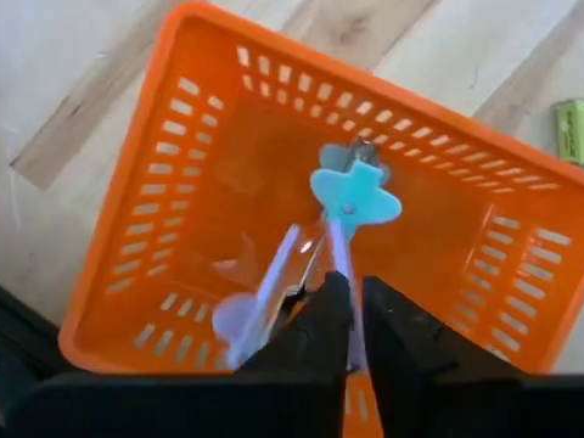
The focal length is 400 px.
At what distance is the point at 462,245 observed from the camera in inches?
8.13

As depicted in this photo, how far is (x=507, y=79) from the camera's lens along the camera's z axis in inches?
8.34

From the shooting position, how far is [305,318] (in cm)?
7.8

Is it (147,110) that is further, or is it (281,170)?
(281,170)

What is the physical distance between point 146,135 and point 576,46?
23.5 centimetres

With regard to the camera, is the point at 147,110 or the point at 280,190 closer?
the point at 147,110

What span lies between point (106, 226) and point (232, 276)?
84 mm

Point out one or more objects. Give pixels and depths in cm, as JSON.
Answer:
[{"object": "basket", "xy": [183, 181], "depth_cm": 17.6}]

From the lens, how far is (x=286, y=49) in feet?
0.40

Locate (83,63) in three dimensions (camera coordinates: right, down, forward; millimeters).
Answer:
(-99, -74, 193)

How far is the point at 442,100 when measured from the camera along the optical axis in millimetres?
210

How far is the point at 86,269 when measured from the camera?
13.2 cm

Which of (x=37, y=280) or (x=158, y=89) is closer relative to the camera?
(x=158, y=89)

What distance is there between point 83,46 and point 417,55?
0.545 ft

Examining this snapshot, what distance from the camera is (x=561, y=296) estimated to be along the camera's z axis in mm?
142

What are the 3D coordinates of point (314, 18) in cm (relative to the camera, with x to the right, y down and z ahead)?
(1.2, -10.1, 19.9)

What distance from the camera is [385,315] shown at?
0.261 feet

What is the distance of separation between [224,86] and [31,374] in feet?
0.52
